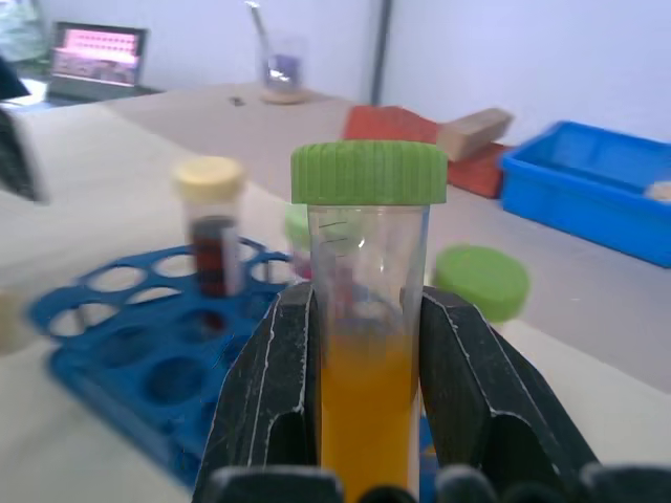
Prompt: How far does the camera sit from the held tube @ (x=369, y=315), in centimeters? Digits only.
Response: 8

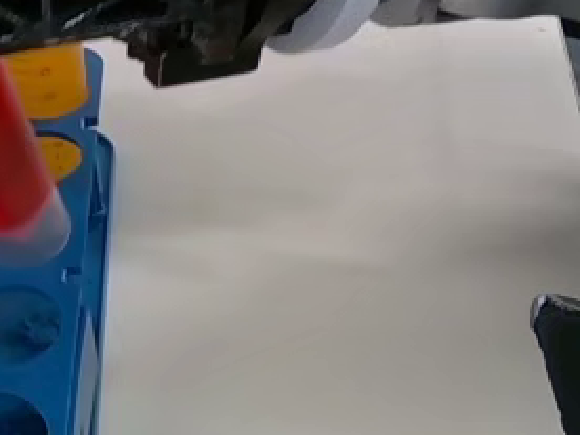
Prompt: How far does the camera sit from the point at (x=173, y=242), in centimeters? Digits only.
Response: 29

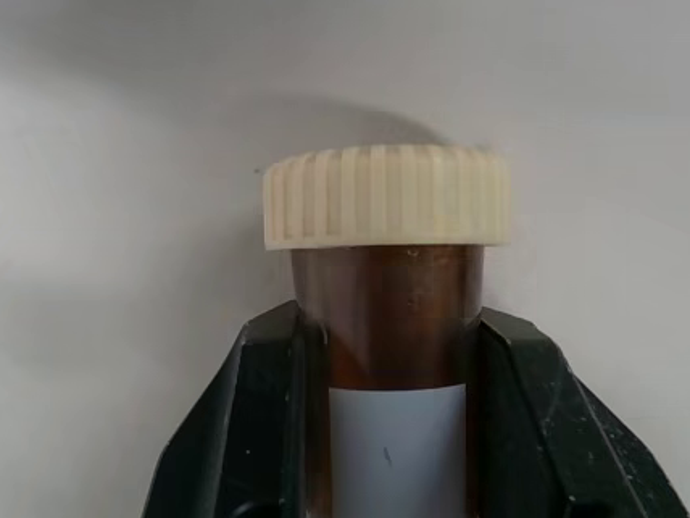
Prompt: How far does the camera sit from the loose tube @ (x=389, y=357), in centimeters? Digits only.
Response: 8

